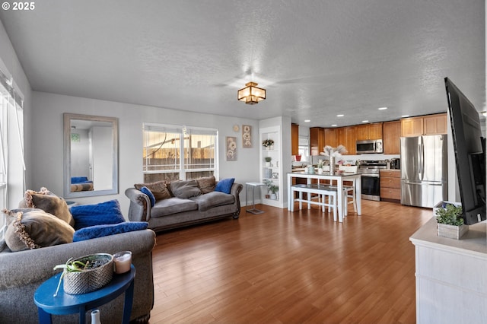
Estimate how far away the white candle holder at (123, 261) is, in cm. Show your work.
Edge pixels: (122, 251), (122, 274)
Real size ≈ 13.7 cm
Size in the image = 274 - 251 = 23 px
Focal length ≈ 230 px
Depth = focal length * real size / size in the image = 230 * 13.7 / 23 = 137.0 cm
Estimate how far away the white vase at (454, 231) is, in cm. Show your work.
Edge pixels: (436, 228), (468, 229)
Real size ≈ 17.0 cm
Size in the image = sqrt((468 - 436)^2 + (229 - 228)^2) = 32 px
Depth = focal length * real size / size in the image = 230 * 17.0 / 32 = 122.2 cm
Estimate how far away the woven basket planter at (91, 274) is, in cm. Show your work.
Edge pixels: (63, 273), (114, 273)
Real size ≈ 26.1 cm
Size in the image = 114 - 63 = 51 px
Depth = focal length * real size / size in the image = 230 * 26.1 / 51 = 117.7 cm
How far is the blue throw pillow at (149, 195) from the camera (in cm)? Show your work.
Edge pixels: (142, 186), (155, 204)
Real size ≈ 39.0 cm
Size in the image = sqrt((155 - 142)^2 + (204 - 186)^2) = 22 px
Depth = focal length * real size / size in the image = 230 * 39.0 / 22 = 407.7 cm
